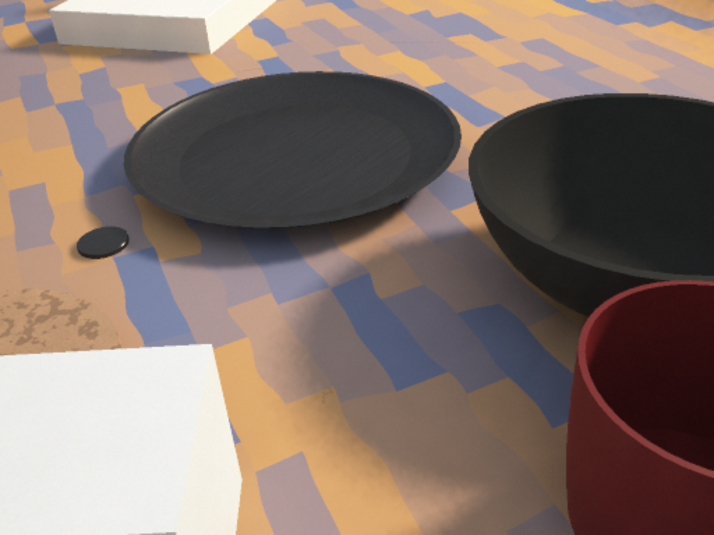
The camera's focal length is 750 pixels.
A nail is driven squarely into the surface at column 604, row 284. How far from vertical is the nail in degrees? 74 deg.
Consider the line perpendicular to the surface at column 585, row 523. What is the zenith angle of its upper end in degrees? 83 deg.
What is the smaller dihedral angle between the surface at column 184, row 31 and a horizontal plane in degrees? 90 deg.
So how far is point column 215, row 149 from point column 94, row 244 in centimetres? 7.6 centimeters.
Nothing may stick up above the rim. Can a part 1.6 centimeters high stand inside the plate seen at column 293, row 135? No.
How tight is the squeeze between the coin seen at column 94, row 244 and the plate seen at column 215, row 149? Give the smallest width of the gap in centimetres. 1.4 centimeters.
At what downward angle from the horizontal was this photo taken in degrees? 36 deg.
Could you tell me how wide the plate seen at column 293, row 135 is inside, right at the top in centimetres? 13.2 centimeters.
